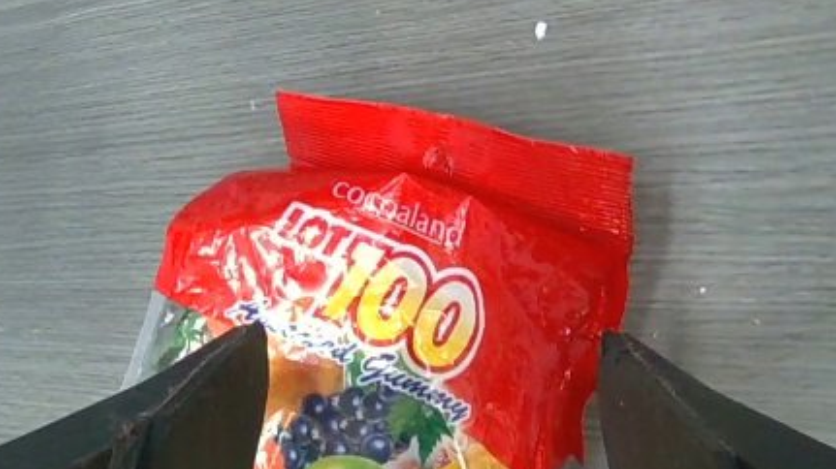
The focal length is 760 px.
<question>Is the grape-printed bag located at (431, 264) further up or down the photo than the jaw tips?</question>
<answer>up</answer>
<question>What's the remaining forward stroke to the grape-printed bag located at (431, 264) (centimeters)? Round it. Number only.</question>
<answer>5</answer>
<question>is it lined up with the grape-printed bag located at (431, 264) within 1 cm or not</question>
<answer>no</answer>
